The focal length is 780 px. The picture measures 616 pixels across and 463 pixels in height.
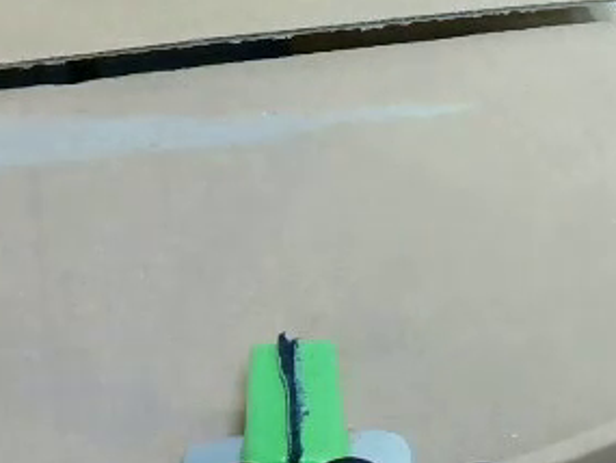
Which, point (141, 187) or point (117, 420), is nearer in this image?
point (117, 420)

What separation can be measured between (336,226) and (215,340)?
0.130 ft

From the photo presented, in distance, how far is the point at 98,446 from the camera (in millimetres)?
146

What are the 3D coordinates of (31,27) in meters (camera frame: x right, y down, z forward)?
(-0.072, -0.053, 0.193)

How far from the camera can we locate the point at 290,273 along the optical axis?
171 mm

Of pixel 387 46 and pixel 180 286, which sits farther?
pixel 387 46

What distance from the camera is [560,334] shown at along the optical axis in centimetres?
17.7

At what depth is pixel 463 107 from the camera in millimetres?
206

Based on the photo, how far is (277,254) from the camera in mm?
173

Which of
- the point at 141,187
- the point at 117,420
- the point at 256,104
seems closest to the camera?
the point at 117,420

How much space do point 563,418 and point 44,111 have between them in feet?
0.470

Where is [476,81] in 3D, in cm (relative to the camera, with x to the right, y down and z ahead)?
(4.8, -4.1, 21.3)

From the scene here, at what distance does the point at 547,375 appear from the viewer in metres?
0.171

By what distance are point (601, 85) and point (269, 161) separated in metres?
0.107

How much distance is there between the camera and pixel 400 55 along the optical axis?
0.217 meters

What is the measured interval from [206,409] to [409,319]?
0.049m

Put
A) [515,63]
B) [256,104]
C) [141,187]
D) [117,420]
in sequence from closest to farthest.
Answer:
[117,420] < [141,187] < [256,104] < [515,63]

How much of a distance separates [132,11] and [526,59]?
0.114 m

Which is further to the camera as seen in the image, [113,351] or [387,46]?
[387,46]

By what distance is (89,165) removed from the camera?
17.9 centimetres

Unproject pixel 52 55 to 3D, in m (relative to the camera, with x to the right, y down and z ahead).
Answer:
(-0.065, -0.045, 0.189)

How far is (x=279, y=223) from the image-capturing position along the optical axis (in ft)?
0.581

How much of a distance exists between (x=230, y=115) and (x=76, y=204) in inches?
1.86
